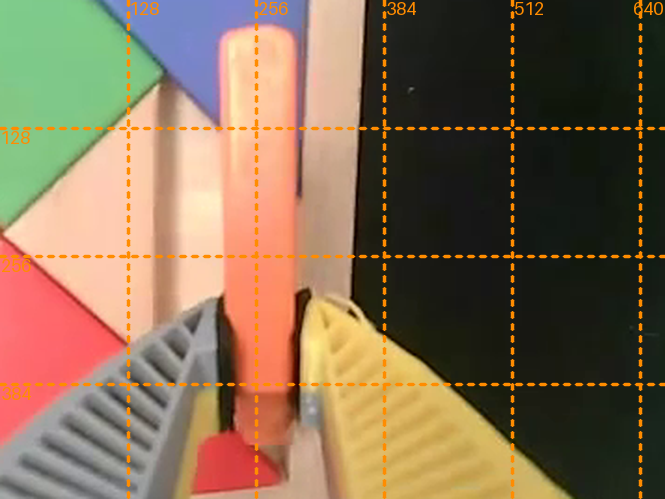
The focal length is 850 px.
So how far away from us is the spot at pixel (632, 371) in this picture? 0.190m.
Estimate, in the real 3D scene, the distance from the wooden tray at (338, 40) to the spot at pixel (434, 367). 0.069m.
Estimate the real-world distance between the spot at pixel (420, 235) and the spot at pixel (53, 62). 0.076m.
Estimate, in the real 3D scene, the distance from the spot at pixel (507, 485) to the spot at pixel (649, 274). 0.107m.
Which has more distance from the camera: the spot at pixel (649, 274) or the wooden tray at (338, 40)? The spot at pixel (649, 274).
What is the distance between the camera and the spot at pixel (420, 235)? 0.167m.
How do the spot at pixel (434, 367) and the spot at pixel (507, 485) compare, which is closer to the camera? The spot at pixel (507, 485).
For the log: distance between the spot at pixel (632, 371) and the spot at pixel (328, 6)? 0.104m.
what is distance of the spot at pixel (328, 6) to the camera 0.146m.
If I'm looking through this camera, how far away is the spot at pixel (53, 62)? 0.133m.
